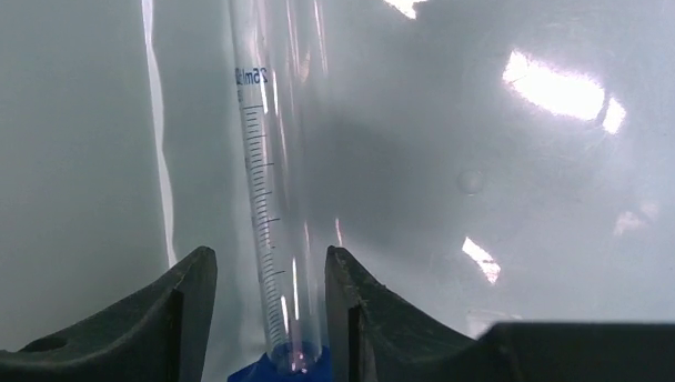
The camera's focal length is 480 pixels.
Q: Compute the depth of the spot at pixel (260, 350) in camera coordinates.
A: Its depth is about 19.0 centimetres.
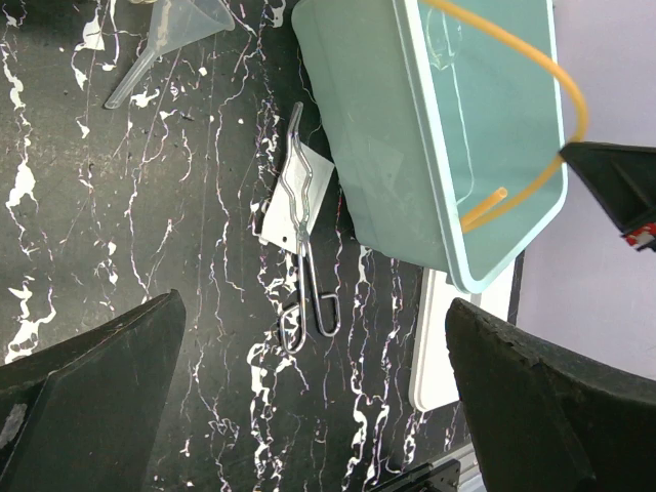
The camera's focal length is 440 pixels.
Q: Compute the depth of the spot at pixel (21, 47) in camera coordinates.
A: Its depth is about 26.6 centimetres.
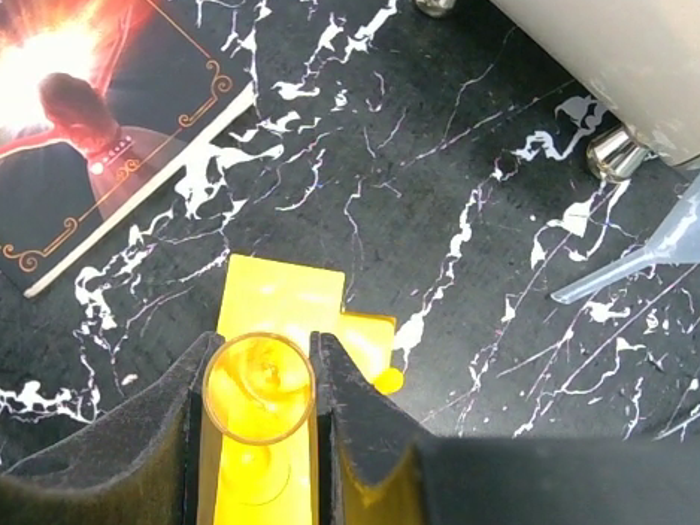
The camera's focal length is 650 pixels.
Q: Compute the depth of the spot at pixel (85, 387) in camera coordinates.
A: Its depth is about 28.0 centimetres.
